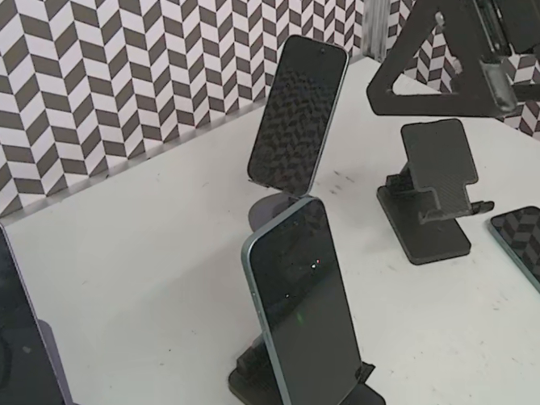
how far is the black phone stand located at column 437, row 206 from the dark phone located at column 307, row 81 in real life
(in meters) 0.169
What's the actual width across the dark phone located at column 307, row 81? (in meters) 0.069
